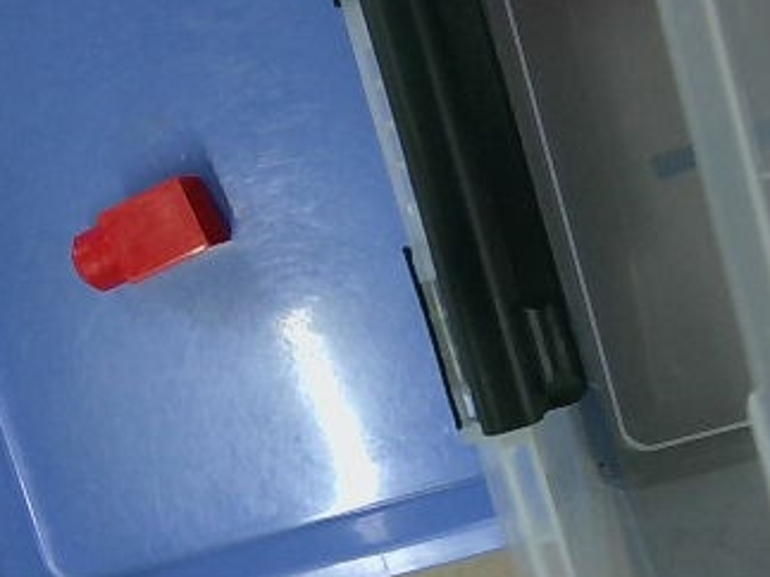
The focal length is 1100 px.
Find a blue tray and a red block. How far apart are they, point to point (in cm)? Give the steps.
Blue tray: at (63, 8), depth ≈ 46.4 cm
Red block: at (170, 222), depth ≈ 44.8 cm
Gap in the image plane ≈ 10.4 cm
Depth gap = 46.4 - 44.8 = 1.6 cm
Total distance = √(gap in the image plane² + depth gap²) = √(10.4² + 1.6²) = 10.5 cm
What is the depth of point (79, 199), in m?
0.474
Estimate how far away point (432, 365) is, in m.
0.476
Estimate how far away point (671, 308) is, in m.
0.469
